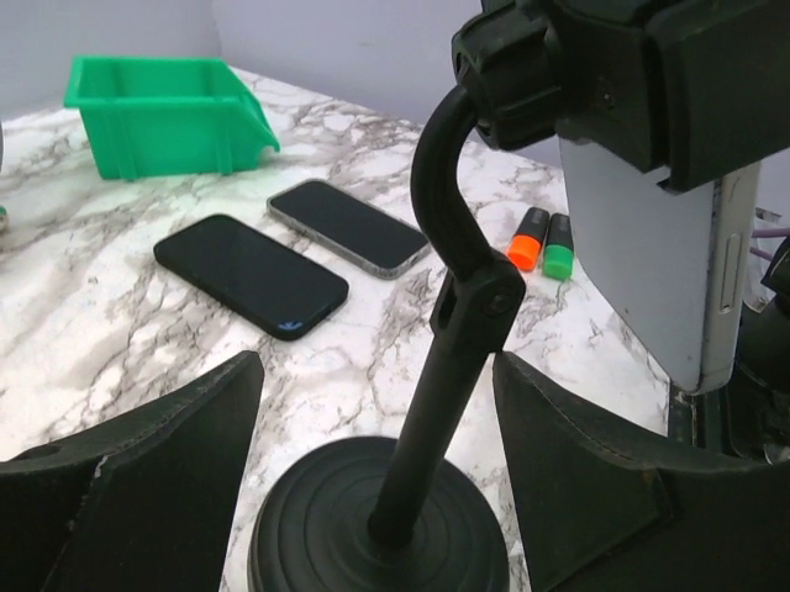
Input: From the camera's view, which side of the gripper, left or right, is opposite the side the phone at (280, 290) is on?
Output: right
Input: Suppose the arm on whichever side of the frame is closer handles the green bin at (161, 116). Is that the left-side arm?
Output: yes
